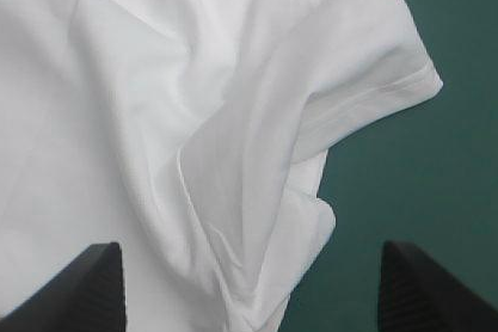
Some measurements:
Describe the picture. A rumpled white piece of fabric, which looks like a T-shirt, lies on a dark green surface, with two dark gripper fingers at the bottom corners.
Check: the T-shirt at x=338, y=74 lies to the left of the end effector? No
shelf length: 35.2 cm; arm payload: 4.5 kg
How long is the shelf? 35.2 cm
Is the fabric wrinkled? Yes, it has several folds and creases.
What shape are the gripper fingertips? They look like dark wedges with blunt tips.
